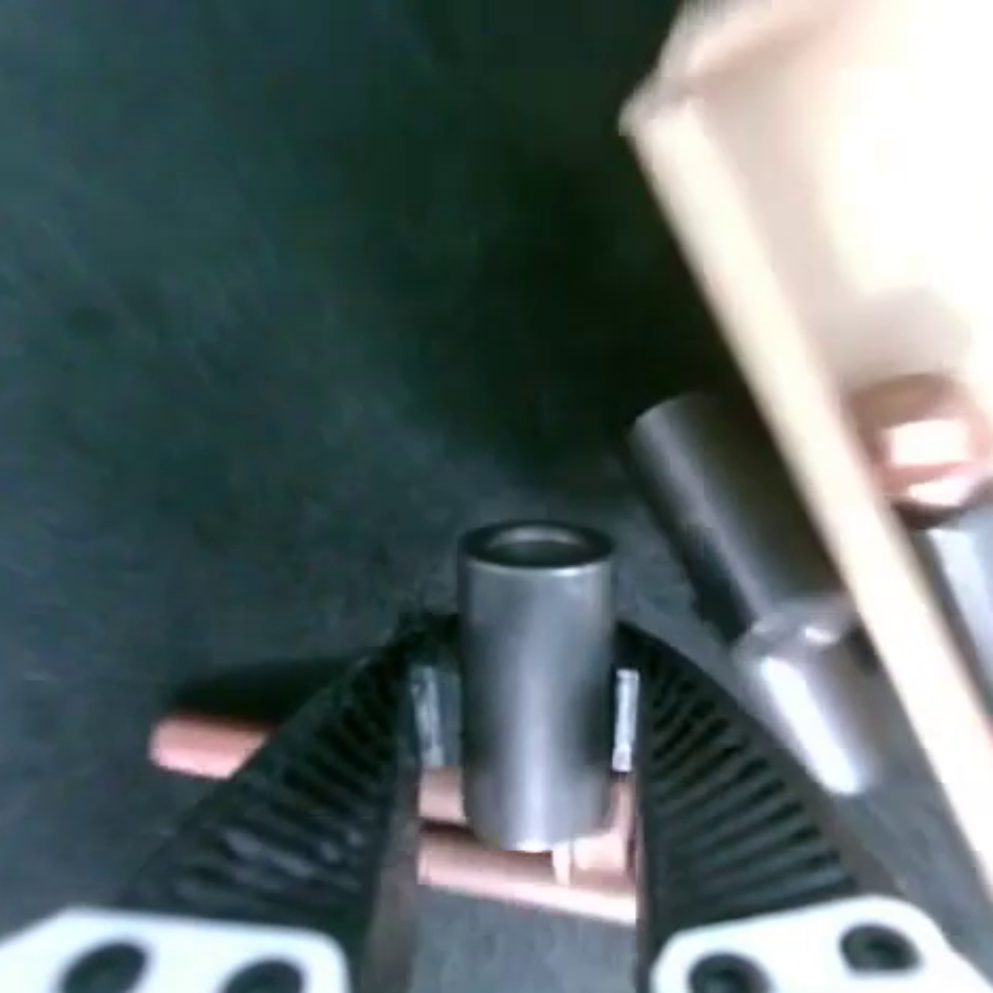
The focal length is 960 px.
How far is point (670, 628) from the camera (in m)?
0.16
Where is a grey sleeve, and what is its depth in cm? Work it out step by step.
Location: (536, 732)
Endpoints: (536, 522), (536, 851)
Apparent size = 851 - 522 = 329 px
Actual size ~ 4.2 cm
Distance from the camera = focal length * actual size / apparent size = 960 * 4.2 / 329 = 12.3 cm
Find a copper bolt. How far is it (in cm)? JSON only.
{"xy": [207, 745], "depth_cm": 15.6}
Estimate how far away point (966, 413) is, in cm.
13.3
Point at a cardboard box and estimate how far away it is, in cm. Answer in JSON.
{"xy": [783, 407], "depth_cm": 11.1}
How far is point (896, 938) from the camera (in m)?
0.08
